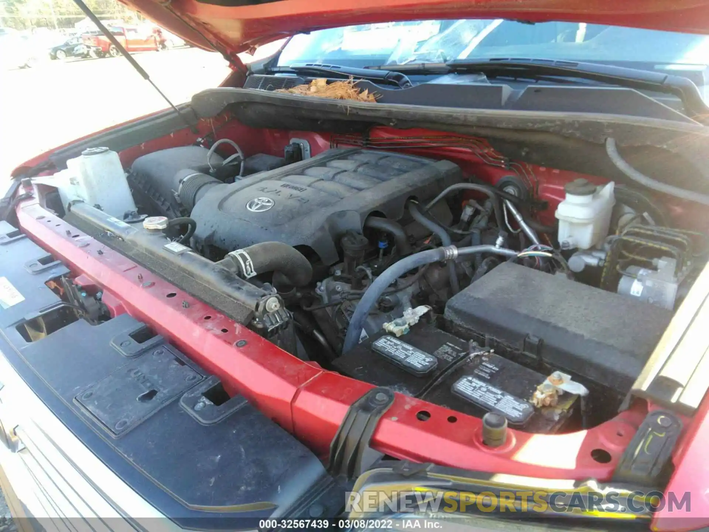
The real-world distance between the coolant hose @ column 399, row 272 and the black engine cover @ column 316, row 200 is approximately 0.32 metres.
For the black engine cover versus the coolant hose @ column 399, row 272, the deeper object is the black engine cover.
